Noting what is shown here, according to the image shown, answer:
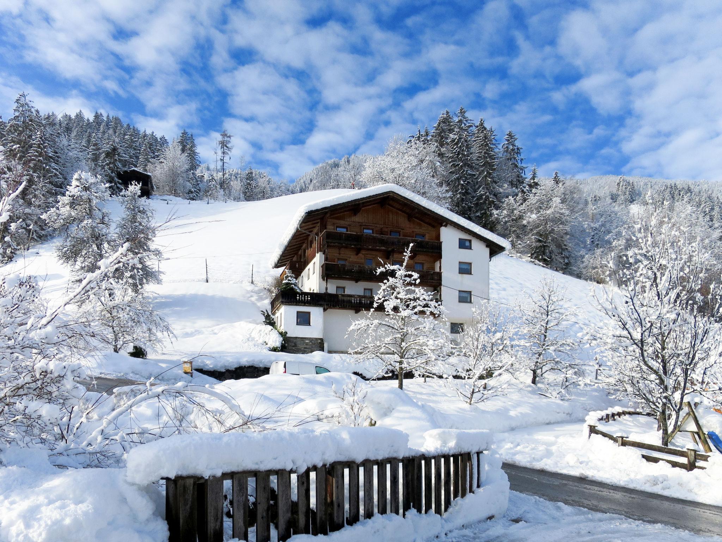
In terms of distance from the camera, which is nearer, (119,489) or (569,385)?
(119,489)

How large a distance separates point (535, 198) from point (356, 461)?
61.7 m

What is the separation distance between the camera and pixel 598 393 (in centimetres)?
2872

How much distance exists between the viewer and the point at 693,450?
11.6m

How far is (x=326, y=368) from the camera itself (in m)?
23.1

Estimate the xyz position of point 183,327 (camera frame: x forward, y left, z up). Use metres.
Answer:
(34.41, 12.82, -4.05)

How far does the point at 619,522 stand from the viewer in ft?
23.6

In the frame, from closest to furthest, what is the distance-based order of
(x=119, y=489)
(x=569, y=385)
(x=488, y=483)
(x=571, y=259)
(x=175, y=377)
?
1. (x=119, y=489)
2. (x=488, y=483)
3. (x=175, y=377)
4. (x=569, y=385)
5. (x=571, y=259)

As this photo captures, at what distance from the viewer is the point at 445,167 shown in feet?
226

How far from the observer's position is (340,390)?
16.1 m

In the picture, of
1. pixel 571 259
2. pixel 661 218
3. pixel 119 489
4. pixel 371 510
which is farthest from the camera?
pixel 571 259

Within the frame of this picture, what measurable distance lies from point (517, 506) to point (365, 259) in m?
27.4

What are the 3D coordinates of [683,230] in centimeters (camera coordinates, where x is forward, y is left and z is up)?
(1540, -1040, 130)

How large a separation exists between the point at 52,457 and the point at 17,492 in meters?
1.00

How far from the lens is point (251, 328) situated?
32.7m

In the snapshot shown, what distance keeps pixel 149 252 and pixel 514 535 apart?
537 cm

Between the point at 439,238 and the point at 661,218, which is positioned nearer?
the point at 661,218

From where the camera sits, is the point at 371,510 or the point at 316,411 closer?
the point at 371,510

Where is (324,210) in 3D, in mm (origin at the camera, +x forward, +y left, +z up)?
(32938, 2493, 4147)

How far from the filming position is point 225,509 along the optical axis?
13.9 feet

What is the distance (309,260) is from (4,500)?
34841 millimetres

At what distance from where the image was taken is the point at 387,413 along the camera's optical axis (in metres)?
9.15

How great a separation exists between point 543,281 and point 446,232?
7871 mm
